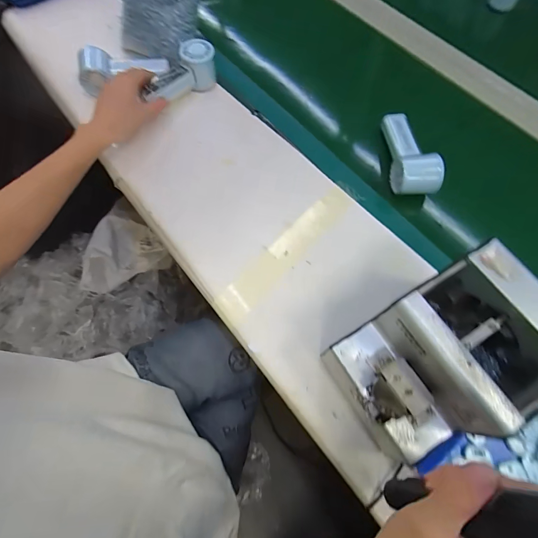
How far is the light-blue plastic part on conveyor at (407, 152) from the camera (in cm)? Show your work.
Edge pixels: (403, 113), (403, 195)
Actual size ≈ 12.6 cm
Apparent size = 195 - 113 = 82 px
Focal length ≈ 310 px
Depth = focal length × actual size / apparent size = 310 × 12.6 / 82 = 47.6 cm
